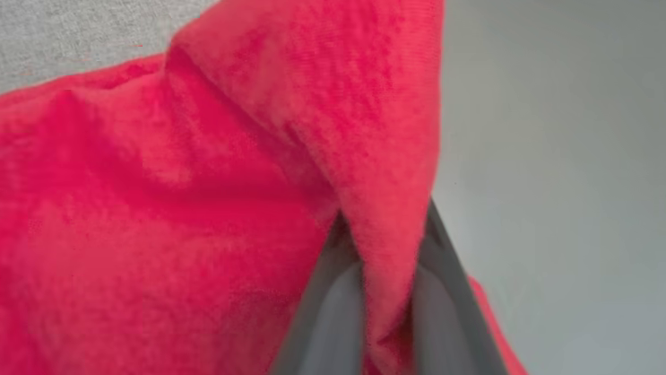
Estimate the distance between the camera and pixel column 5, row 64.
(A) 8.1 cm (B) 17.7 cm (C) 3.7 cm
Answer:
(B) 17.7 cm
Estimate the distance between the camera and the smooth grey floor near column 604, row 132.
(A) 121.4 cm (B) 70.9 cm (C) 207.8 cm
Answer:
(B) 70.9 cm
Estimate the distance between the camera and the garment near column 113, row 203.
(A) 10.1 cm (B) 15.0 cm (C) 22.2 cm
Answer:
(B) 15.0 cm
